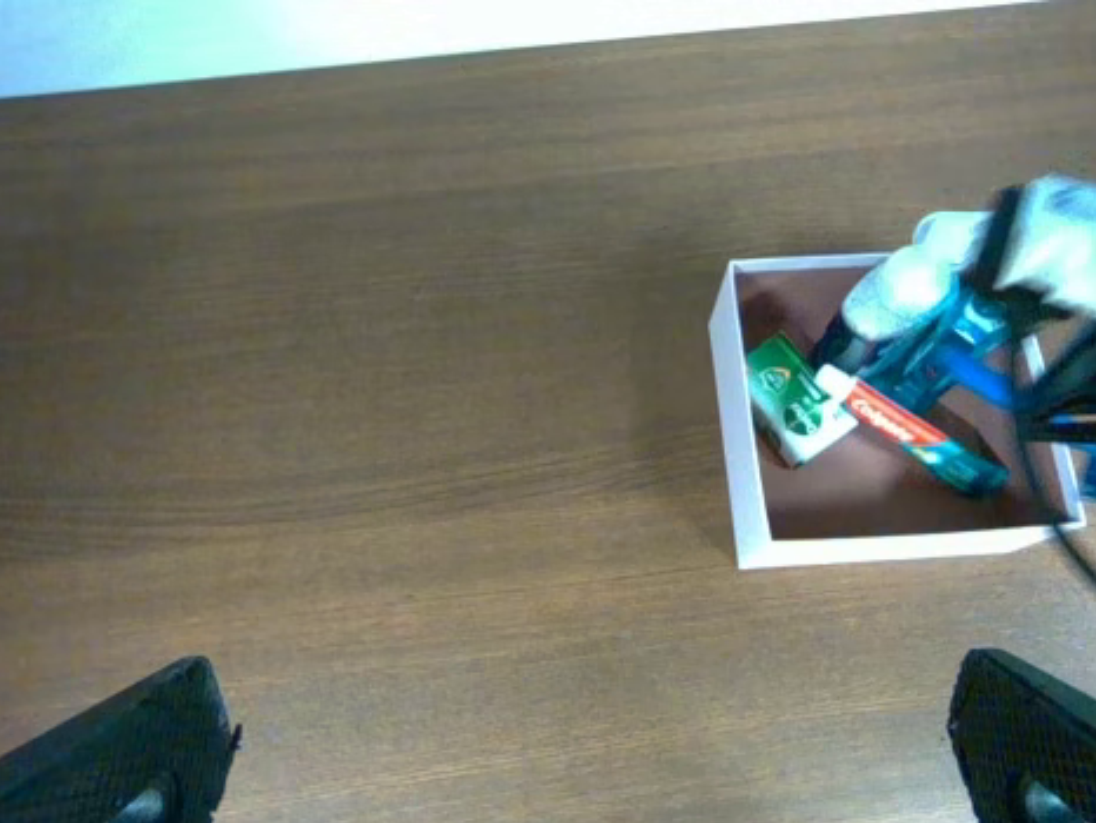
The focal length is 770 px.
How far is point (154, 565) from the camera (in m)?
0.530
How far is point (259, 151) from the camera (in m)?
0.650
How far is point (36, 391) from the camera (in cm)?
57.5
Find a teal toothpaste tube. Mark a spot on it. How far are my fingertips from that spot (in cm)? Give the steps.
Where the fingertips would meet: pixel (594, 694), depth ≈ 9.5 cm
Teal toothpaste tube: pixel (944, 457), depth ≈ 52.7 cm
Forward = object depth − fingertip depth = 52.7 − 9.5 = 43.2 cm
Right of the fingertips ≈ 23.8 cm
Down from the fingertips ≈ -1.1 cm
Straight-line distance = √(forward² + right² + down²) = √(43.2² + 23.8² + (-1.1)²) = 49.3 cm
